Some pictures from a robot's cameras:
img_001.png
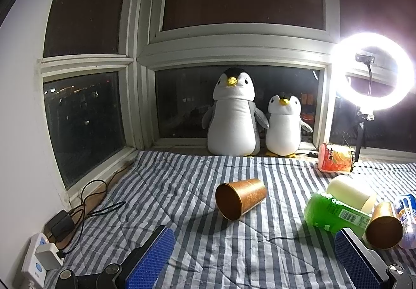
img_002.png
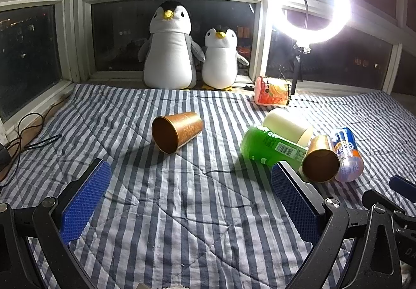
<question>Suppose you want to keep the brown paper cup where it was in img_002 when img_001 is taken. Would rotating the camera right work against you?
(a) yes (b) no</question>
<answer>(b) no</answer>
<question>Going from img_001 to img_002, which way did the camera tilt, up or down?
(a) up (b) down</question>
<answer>(b) down</answer>
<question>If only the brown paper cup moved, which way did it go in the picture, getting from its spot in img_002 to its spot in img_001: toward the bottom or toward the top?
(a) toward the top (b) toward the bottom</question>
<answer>(b) toward the bottom</answer>
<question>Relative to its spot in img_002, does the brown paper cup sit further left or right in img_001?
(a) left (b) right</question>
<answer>(b) right</answer>
